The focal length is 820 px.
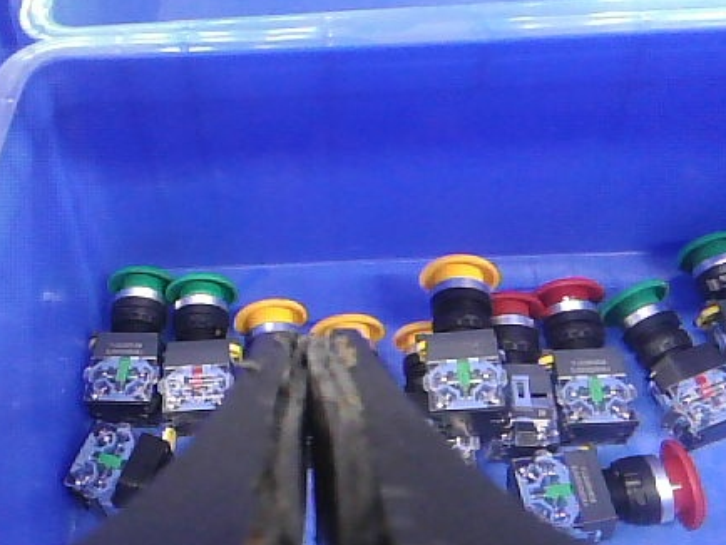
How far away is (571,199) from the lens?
0.442m

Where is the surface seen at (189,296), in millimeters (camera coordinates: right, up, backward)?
(-90, -13, -423)

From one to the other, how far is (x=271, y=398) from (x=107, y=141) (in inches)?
12.58

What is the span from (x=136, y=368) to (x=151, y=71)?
14.6 cm

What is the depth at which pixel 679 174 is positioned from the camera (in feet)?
1.416

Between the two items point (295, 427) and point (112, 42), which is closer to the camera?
point (295, 427)

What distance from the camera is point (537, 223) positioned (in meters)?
0.456

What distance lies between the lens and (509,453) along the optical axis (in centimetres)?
39.1

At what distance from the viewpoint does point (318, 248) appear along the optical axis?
46.2 cm

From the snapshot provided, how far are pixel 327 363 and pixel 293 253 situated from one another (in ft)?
1.187

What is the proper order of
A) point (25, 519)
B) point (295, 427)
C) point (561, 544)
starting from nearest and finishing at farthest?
point (561, 544) → point (295, 427) → point (25, 519)

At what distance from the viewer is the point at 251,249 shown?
45.9cm

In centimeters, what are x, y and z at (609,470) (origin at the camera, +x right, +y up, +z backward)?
(10.8, -8.7, -38.4)

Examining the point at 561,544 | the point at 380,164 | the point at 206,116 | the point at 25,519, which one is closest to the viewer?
the point at 561,544

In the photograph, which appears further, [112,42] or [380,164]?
[380,164]

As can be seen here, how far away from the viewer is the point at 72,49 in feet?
1.148

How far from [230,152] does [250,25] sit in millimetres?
66

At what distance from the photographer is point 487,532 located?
0.215ft

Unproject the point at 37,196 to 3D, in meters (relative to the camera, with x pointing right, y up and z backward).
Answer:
(-0.143, 0.033, -0.351)

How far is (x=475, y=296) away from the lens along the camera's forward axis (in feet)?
1.285

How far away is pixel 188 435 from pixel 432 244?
0.168 metres

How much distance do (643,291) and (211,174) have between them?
0.735 ft
